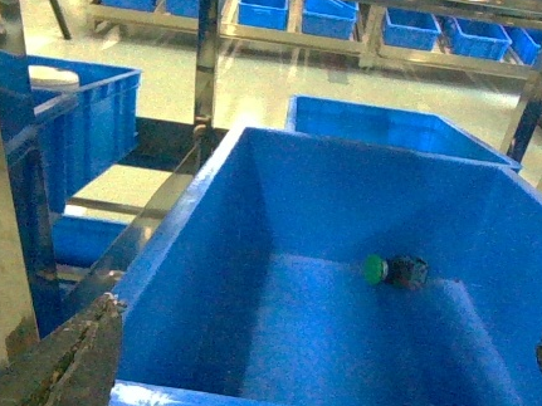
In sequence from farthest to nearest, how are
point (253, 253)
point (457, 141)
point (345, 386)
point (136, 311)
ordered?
point (457, 141) → point (253, 253) → point (345, 386) → point (136, 311)

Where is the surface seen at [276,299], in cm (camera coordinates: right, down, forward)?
(0.6, 11.4, 59.7)

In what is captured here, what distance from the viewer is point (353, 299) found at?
0.617 meters

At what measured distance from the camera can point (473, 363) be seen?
0.534 meters

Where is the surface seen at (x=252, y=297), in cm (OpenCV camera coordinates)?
(-2.2, 11.0, 59.3)

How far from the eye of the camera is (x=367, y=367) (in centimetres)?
51.3

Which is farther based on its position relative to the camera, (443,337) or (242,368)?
(443,337)

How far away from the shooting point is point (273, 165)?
65.2 centimetres

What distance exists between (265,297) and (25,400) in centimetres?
53.4

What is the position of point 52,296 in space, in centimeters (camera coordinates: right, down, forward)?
(-16.2, 6.9, 38.1)

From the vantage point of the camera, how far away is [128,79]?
1008mm

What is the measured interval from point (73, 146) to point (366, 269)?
465 mm

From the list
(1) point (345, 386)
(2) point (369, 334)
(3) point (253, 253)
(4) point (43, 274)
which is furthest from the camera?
(3) point (253, 253)

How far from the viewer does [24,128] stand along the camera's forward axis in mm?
307

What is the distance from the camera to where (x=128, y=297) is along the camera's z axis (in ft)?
0.898

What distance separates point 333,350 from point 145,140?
2.365 feet

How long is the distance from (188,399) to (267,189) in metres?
0.472

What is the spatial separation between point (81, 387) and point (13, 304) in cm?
31.6

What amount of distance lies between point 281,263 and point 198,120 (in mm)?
505

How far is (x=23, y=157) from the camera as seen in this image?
0.313 m

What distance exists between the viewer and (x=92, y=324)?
86 millimetres

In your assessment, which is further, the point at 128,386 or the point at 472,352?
the point at 472,352

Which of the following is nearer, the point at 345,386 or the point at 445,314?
the point at 345,386
